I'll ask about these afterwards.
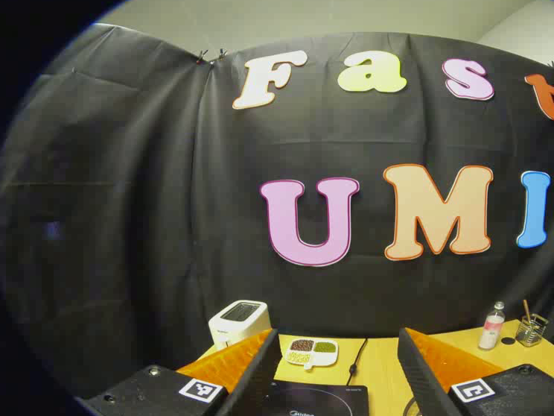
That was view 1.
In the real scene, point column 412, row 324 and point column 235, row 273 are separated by 24.2 in, point to point.
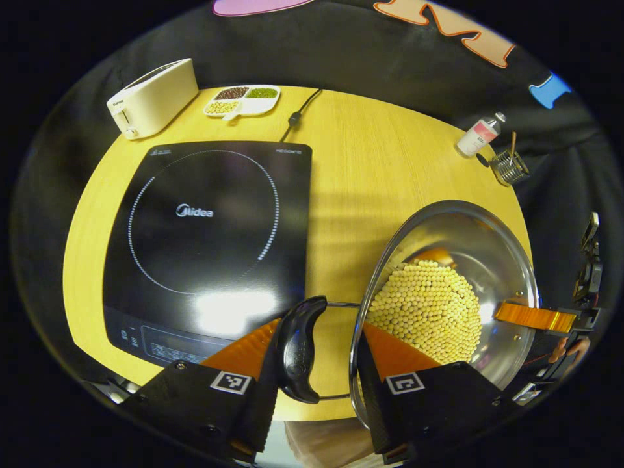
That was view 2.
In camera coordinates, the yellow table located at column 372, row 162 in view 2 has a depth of 13.3 in.
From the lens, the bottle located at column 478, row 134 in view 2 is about 11.9 in away.
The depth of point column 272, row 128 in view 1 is 28.9 in.
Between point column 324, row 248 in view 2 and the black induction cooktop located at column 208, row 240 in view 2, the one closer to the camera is the black induction cooktop located at column 208, row 240 in view 2.
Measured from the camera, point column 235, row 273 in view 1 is 30.4 in away.
